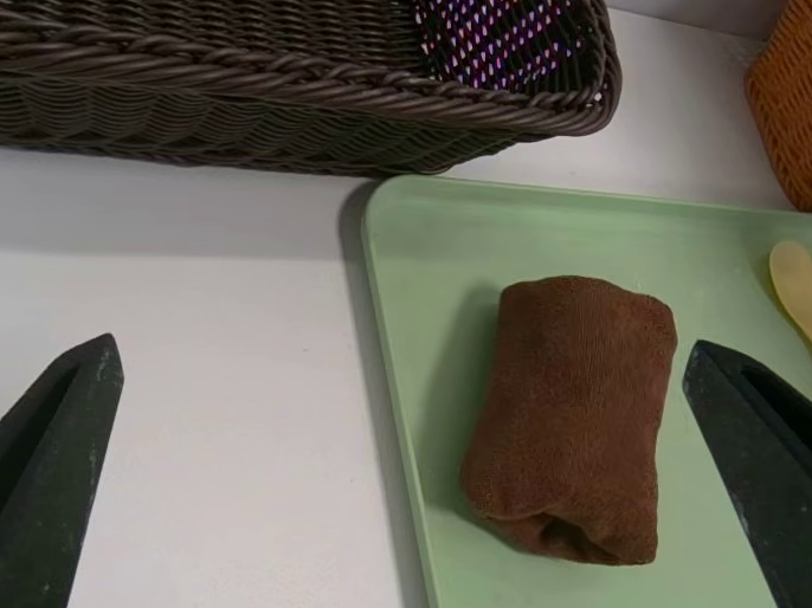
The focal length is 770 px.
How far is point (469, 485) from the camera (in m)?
0.31
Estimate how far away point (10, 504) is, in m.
0.09
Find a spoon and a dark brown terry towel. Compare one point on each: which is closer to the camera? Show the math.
Spoon: at (792, 267), depth ≈ 46.9 cm
Dark brown terry towel: at (560, 465), depth ≈ 29.5 cm
Comparison: 29.5 < 46.9
Answer: dark brown terry towel
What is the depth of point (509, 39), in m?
0.37
